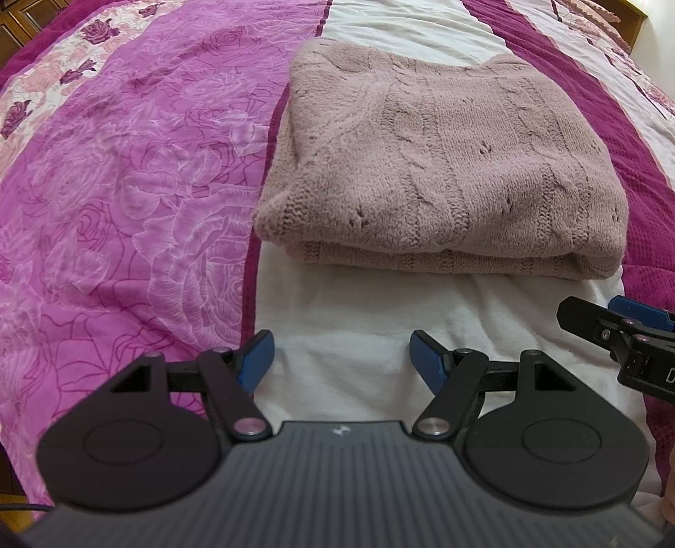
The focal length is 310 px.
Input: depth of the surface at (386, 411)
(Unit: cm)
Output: Roughly 14.5 cm.
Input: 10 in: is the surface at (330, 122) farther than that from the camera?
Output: no
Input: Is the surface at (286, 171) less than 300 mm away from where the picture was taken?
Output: yes
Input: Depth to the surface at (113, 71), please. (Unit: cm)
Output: It's roughly 34.4 cm from the lens.
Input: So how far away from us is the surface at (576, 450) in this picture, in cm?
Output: Close to 4.1 cm.
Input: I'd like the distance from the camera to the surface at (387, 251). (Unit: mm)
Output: 140 mm from the camera.
